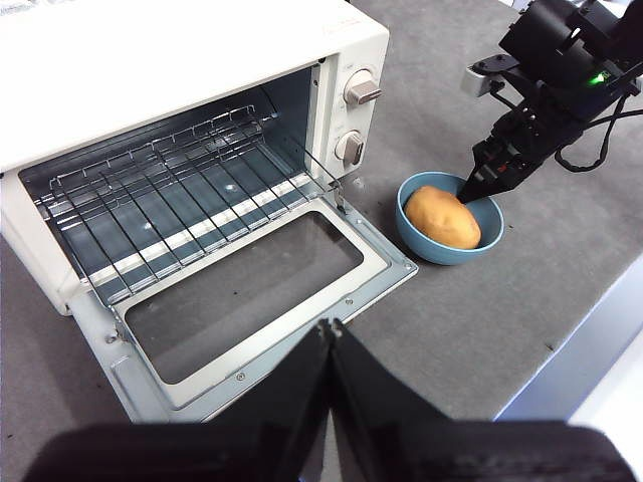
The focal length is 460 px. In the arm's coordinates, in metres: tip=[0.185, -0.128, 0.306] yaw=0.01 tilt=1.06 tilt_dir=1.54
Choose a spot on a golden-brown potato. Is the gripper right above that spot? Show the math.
Golden-brown potato: at (442, 216)
Where the gripper would land: below the picture
Error right in the picture ≈ 0.147 m
Error up in the picture ≈ 0.300 m
Picture right, in the arm's axes = (cos(yaw), sin(yaw)) = (cos(0.01), sin(0.01)) = (1.000, 0.010)
Picture up, in the arm's axes = (-sin(yaw), cos(yaw)) = (-0.010, 1.000)
Move = error right * picture right + error up * picture up = 0.147 * (1.000, 0.010) + 0.300 * (-0.010, 1.000) = (0.144, 0.301) m
New position = tip + move = (0.185, -0.128) + (0.144, 0.301) = (0.329, 0.173) m
Distance to move = sqrt(0.144^2 + 0.301^2) = 0.334 m
Lined up (within 0.02 m)? 0.334 >= 0.02, so no
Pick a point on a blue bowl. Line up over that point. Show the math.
Blue bowl: at (438, 252)
Where the gripper would land: below the picture
Error right in the picture ≈ 0.136 m
Error up in the picture ≈ 0.250 m
Picture right, in the arm's axes = (cos(yaw), sin(yaw)) = (cos(0.01), sin(0.01)) = (1.000, 0.010)
Picture up, in the arm's axes = (-sin(yaw), cos(yaw)) = (-0.010, 1.000)
Move = error right * picture right + error up * picture up = 0.136 * (1.000, 0.010) + 0.250 * (-0.010, 1.000) = (0.134, 0.251) m
New position = tip + move = (0.185, -0.128) + (0.134, 0.251) = (0.319, 0.123) m
Distance to move = sqrt(0.134^2 + 0.251^2) = 0.285 m
Lined up before the move (within 0.02 m)? 0.285 >= 0.02, so no
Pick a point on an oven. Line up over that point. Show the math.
Oven: at (181, 59)
Where the gripper would land: below the picture
Error right in the picture ≈ -0.113 m
Error up in the picture ≈ 0.290 m
Picture right, in the arm's axes = (cos(yaw), sin(yaw)) = (cos(0.01), sin(0.01)) = (1.000, 0.010)
Picture up, in the arm's axes = (-sin(yaw), cos(yaw)) = (-0.010, 1.000)
Move = error right * picture right + error up * picture up = -0.113 * (1.000, 0.010) + 0.290 * (-0.010, 1.000) = (-0.116, 0.289) m
New position = tip + move = (0.185, -0.128) + (-0.116, 0.289) = (0.069, 0.161) m
Distance to move = sqrt((-0.116)^2 + 0.289^2) = 0.311 m
Lined up before the move (within 0.02 m)? 0.311 >= 0.02, so no
